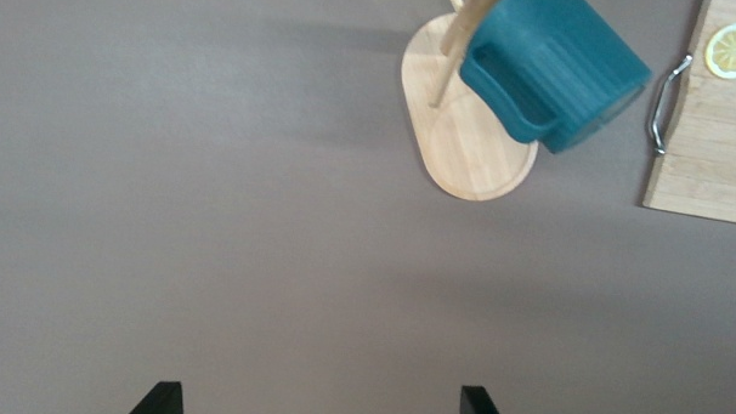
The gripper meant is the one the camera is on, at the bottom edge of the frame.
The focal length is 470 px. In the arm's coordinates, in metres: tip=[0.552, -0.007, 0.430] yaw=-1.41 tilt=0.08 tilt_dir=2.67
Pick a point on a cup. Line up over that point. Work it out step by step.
Cup: pixel (549, 66)
Spot straight below the gripper: (361, 230)
Error right in the picture ≈ 0.125 m
Error up in the picture ≈ 0.142 m
Picture right, in the arm's axes = (cos(yaw), sin(yaw)) = (cos(-1.41), sin(-1.41)) = (0.160, -0.987)
Picture up, in the arm's axes = (-sin(yaw), cos(yaw)) = (0.987, 0.160)
Move = error right × picture right + error up × picture up = 0.125 × (0.160, -0.987) + 0.142 × (0.987, 0.160) = (0.160, -0.101) m
Goal = tip + move = (0.552, -0.007) + (0.160, -0.101) = (0.712, -0.108) m
Length of the move = √(0.160² + (-0.101)²) = 0.189 m
Lined up before moving (within 0.02 m)? 0.189 ≥ 0.02, so no
